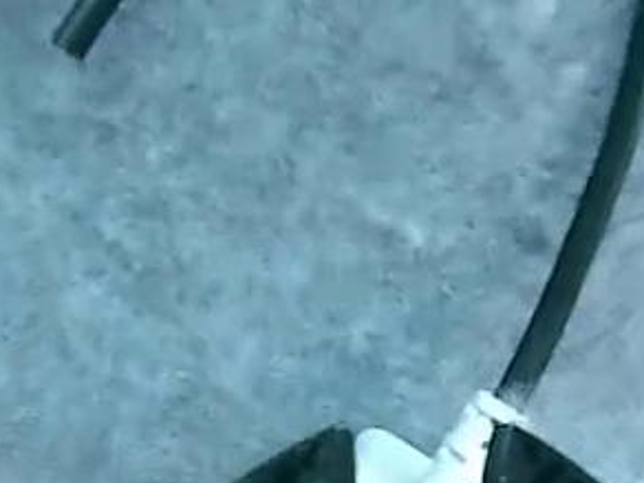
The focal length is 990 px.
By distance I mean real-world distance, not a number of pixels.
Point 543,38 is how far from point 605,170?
Approximately 0.9 inches
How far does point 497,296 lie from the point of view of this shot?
Approximately 6.3 inches
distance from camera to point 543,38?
Approximately 5.9 inches
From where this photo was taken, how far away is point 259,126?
Approximately 6.3 inches
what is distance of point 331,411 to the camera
Approximately 6.7 inches
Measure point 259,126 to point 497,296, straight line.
Approximately 1.8 inches
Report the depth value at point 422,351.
Approximately 6.5 inches
